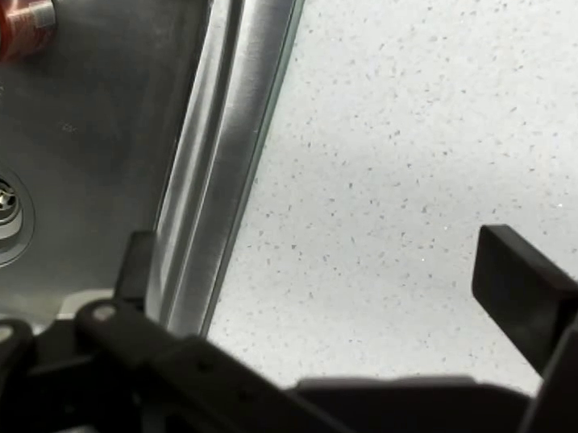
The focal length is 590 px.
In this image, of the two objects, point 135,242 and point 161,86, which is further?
point 161,86

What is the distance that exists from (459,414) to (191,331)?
1.057 feet

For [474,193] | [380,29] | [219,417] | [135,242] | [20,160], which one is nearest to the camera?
[219,417]

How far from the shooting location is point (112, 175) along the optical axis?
48.5cm

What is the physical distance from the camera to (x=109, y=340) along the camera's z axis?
0.10m

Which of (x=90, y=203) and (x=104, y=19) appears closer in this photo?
(x=104, y=19)

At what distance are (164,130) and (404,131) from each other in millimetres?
196

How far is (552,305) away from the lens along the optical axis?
137 millimetres

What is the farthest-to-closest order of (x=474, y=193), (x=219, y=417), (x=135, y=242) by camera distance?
(x=474, y=193)
(x=135, y=242)
(x=219, y=417)

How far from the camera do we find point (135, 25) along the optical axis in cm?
43.8

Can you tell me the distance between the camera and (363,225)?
15.18 inches

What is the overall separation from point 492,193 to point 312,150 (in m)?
0.11

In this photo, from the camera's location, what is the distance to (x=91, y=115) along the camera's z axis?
46.6cm

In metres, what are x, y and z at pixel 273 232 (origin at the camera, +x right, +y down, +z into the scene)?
(-0.011, 0.010, 0.384)

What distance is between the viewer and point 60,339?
112 millimetres

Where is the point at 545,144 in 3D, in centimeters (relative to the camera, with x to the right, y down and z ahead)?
(14.8, -4.3, 37.0)

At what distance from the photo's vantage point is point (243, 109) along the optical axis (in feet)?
1.14

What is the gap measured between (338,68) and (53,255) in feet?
1.04

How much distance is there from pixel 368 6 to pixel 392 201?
119mm

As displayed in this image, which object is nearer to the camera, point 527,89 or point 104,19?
point 527,89

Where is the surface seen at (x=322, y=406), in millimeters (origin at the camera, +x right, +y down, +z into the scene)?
(5, 29, 95)

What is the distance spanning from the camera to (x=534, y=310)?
0.467ft

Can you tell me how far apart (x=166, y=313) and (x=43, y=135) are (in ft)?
0.65
